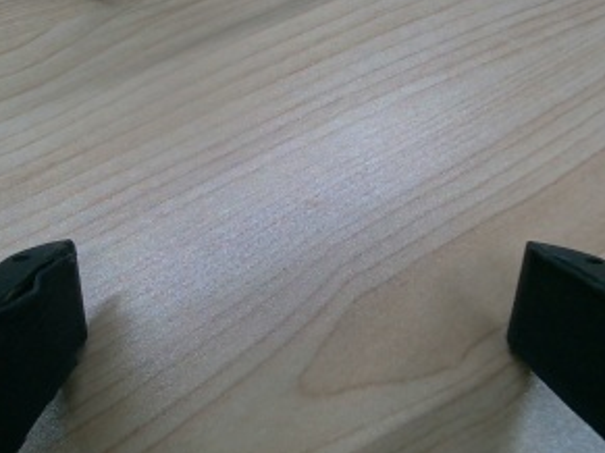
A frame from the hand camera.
- Estimate the distance between the camera and point x=418, y=185.
[A] 11.9 centimetres
[B] 5.5 centimetres
[C] 25.5 centimetres
[D] 2.6 centimetres
- A
- What's the distance to point x=454, y=131 from the camera position?
[A] 5.9 centimetres
[B] 12.8 centimetres
[C] 27.8 centimetres
- B
- What's the depth to point x=583, y=227?
[A] 55.3 centimetres
[B] 5.4 centimetres
[C] 11.8 centimetres
[D] 25.5 centimetres
- C
- Estimate, in the real 3D scene, the distance from point x=454, y=131 to point x=418, y=185.
[A] 2.2 centimetres
[B] 1.0 centimetres
- A
- How far is point x=533, y=88 to point x=5, y=275?
[A] 14.2 centimetres
[B] 31.0 centimetres
- A
- Roughly how far is point x=583, y=227 from point x=98, y=429 in the actual scene?
[A] 8.3 centimetres
[B] 12.0 centimetres
- B
